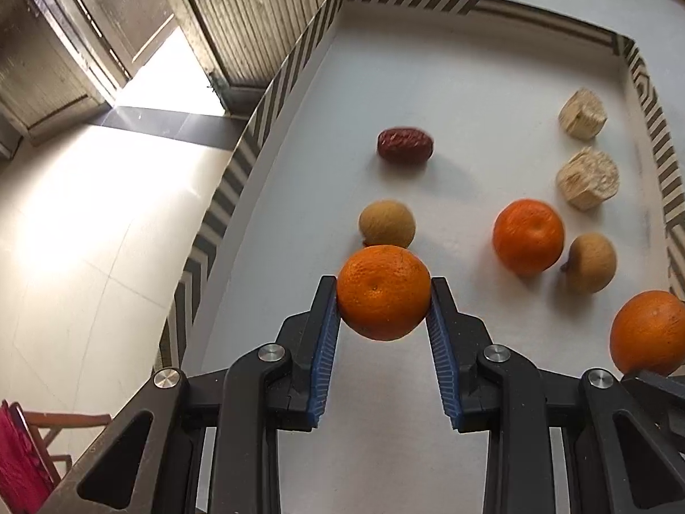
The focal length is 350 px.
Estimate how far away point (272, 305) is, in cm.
15.4
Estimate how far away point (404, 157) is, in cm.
17.7
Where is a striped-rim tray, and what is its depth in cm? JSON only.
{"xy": [653, 130], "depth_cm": 16.5}
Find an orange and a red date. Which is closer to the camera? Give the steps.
Orange: at (384, 291), depth ≈ 10.3 cm
Red date: at (404, 144), depth ≈ 17.3 cm
Depths: 10.3 < 17.3
Closer: orange
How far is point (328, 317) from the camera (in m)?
0.096
